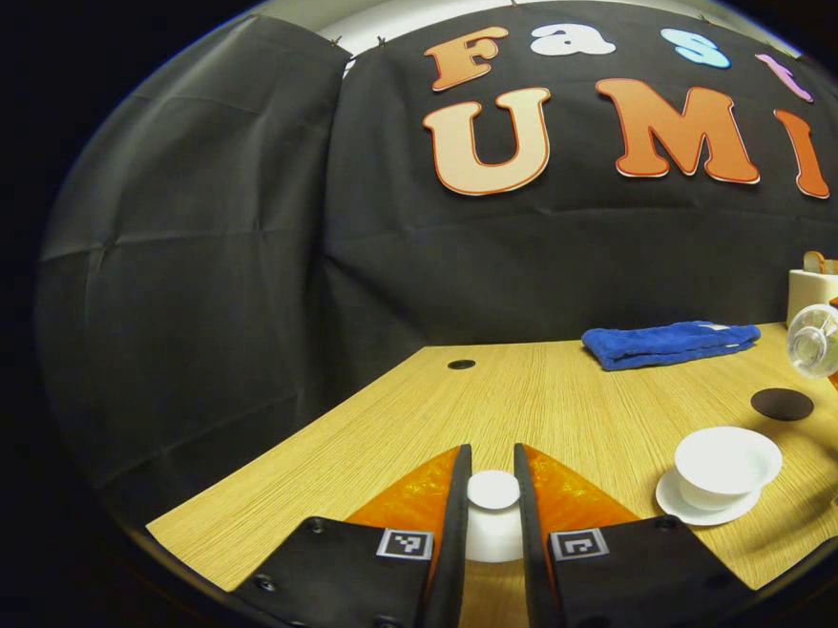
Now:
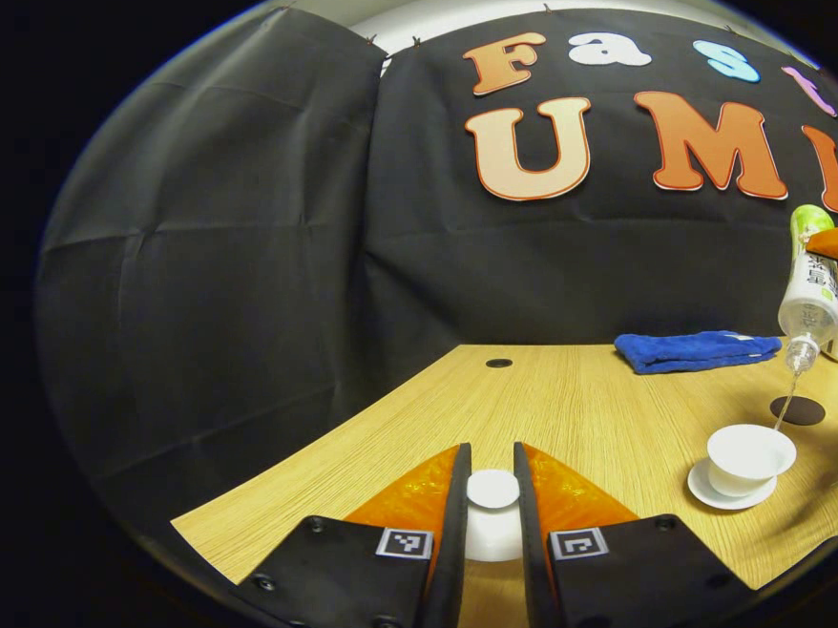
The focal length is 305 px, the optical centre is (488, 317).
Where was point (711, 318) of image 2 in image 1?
[683, 308]
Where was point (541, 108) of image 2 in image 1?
[500, 100]
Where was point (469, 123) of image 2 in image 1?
[427, 119]
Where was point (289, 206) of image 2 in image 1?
[244, 212]
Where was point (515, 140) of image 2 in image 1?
[473, 134]
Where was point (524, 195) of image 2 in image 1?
[483, 189]
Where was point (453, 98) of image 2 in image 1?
[413, 96]
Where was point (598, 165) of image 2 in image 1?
[559, 156]
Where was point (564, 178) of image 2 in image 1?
[523, 170]
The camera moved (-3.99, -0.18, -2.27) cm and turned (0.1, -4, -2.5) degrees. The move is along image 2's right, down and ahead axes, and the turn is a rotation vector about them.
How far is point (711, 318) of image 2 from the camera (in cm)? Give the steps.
In image 1: (683, 308)
Lens distortion: too large to triangulate
Depth ≈ 59.2 cm
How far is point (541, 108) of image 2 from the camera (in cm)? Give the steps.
In image 1: (500, 100)
Lens distortion: too large to triangulate
Depth ≈ 58.8 cm
